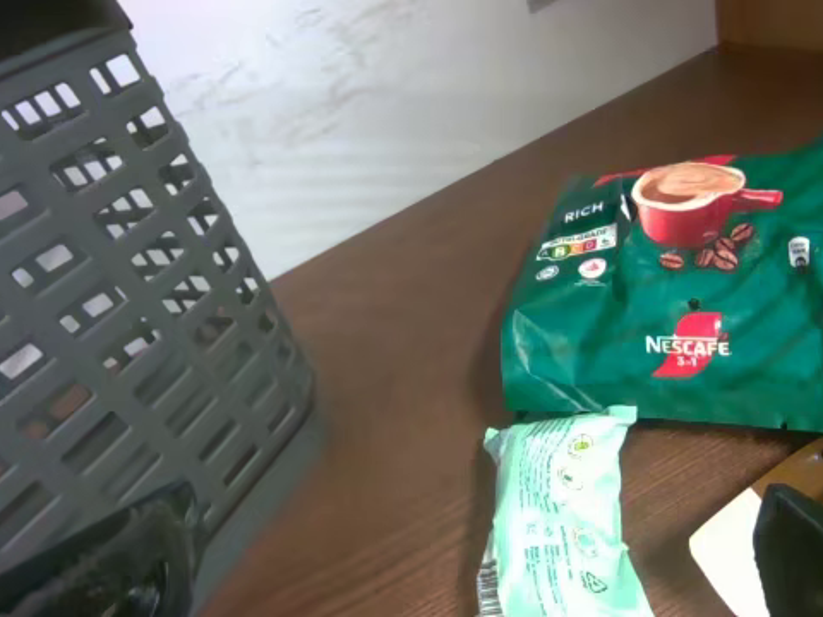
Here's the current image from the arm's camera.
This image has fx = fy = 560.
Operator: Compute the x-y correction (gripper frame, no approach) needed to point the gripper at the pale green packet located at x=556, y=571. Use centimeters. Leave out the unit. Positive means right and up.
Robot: [2.8, -10.7]
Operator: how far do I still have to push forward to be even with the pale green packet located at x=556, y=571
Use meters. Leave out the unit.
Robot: 0.078
